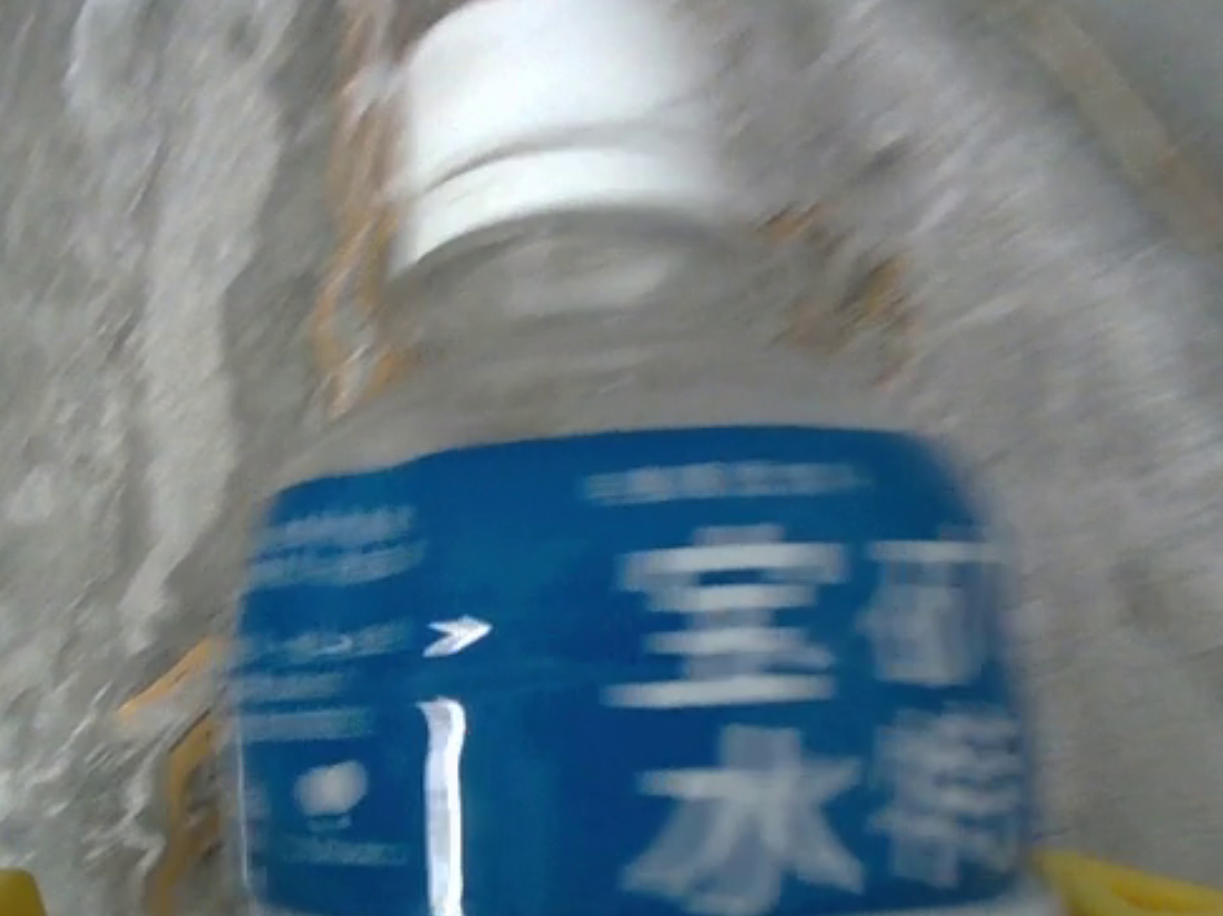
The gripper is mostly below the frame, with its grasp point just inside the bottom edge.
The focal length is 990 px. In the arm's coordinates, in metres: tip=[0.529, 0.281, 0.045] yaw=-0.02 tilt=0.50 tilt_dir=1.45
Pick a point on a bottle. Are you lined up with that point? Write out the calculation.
Bottle: pixel (650, 761)
Spot straight below the gripper: (512, 906)
Offset right in the picture ≈ 0.006 m
Offset up in the picture ≈ 0.020 m
Picture right, in the arm's axes = (cos(yaw), sin(yaw)) = (cos(-0.02), sin(-0.02)) = (1.000, -0.020)
Picture up, in the arm's axes = (-sin(yaw), cos(yaw)) = (0.020, 1.000)
Move = offset right · picture right + offset up · picture up = 0.006 · (1.000, -0.020) + 0.020 · (0.020, 1.000) = (0.006, 0.020) m
Target = tip + move = (0.529, 0.281) + (0.006, 0.020) = (0.535, 0.301) m
Distance to move = √(0.006² + 0.020²) = 0.021 m
Lined up (within 0.02 m)? 0.021 ≥ 0.02, so no
